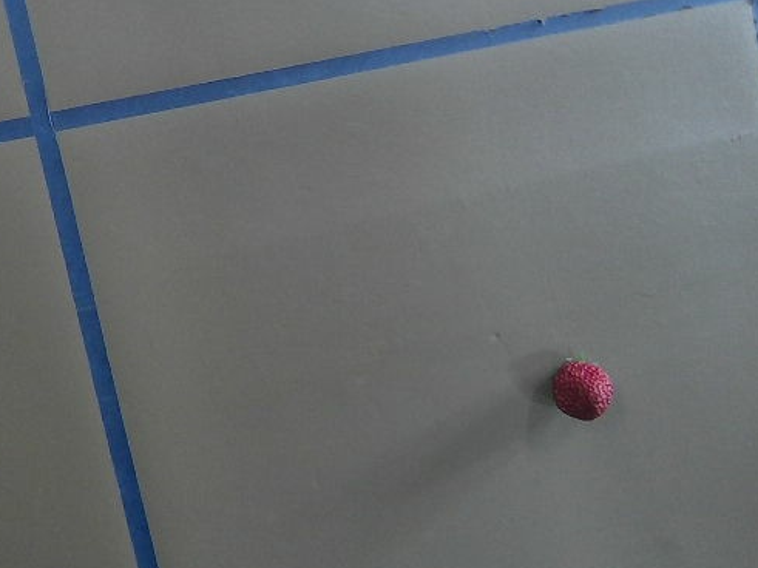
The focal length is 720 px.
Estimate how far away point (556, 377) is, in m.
0.385
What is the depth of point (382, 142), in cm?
37.6
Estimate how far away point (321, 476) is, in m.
0.376
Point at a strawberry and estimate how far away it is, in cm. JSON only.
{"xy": [581, 383], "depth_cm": 37.0}
